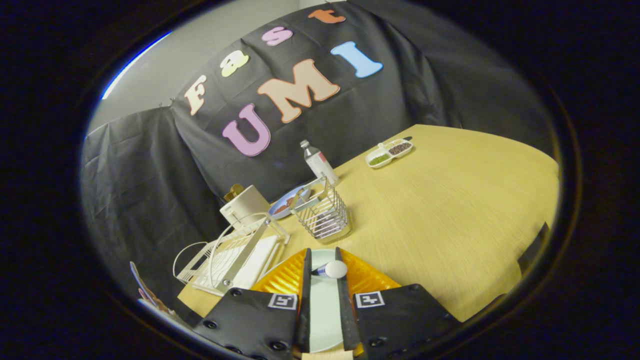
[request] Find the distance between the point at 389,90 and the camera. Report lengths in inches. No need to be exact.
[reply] 24 in
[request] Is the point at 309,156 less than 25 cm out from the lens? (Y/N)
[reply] N
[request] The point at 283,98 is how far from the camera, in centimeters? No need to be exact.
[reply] 74 cm
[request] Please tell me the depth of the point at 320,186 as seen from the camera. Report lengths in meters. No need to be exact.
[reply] 0.59 m
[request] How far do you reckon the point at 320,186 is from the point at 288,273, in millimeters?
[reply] 498 mm
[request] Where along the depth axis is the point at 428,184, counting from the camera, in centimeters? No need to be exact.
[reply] 25 cm
